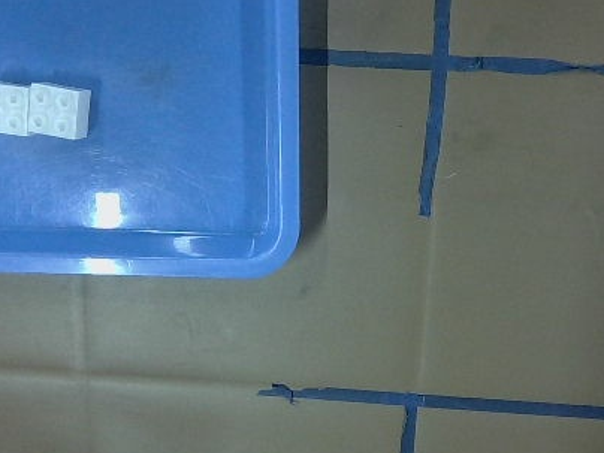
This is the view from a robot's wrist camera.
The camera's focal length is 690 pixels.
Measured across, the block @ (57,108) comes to 3.7cm.
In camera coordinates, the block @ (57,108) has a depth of 44.9cm.
